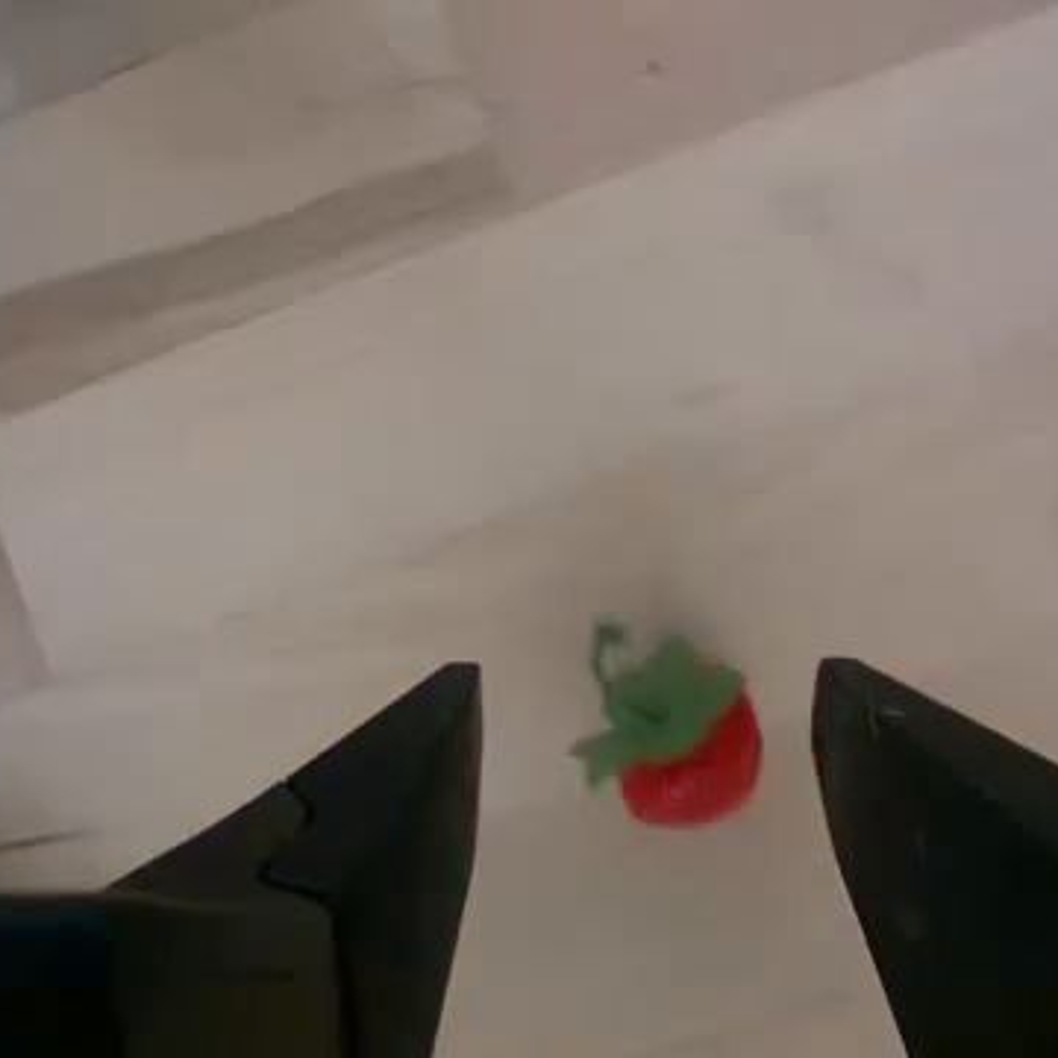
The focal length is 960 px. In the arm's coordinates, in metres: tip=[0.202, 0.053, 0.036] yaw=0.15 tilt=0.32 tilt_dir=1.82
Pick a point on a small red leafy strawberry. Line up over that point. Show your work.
Small red leafy strawberry: pixel (683, 747)
Spot straight below the gripper: (610, 649)
Gap right in the picture ~ 0.011 m
Gap up in the picture ~ -0.014 m
Picture right, in the arm's axes = (cos(yaw), sin(yaw)) = (cos(0.15), sin(0.15)) = (0.989, 0.149)
Picture up, in the arm's axes = (-sin(yaw), cos(yaw)) = (-0.149, 0.989)
Move = gap right * picture right + gap up * picture up = 0.011 * (0.989, 0.149) + (-0.014) * (-0.149, 0.989) = (0.013, -0.012) m
New position = tip + move = (0.202, 0.053) + (0.013, -0.012) = (0.215, 0.041) m
Distance to move = sqrt(0.013**2 + (-0.012)**2) = 0.018 m
Lined up already (within 0.02 m)? 0.018 < 0.02, so yes
